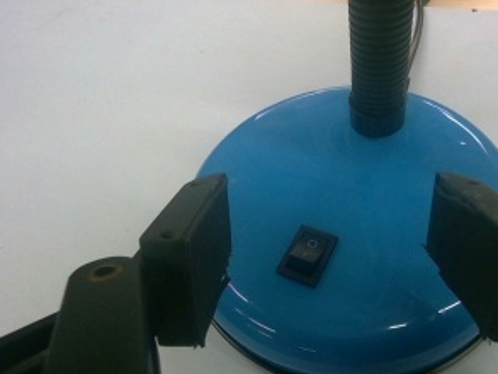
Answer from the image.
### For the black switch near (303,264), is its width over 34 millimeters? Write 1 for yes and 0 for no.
0

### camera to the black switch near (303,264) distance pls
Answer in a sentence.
It's about 128 millimeters away.

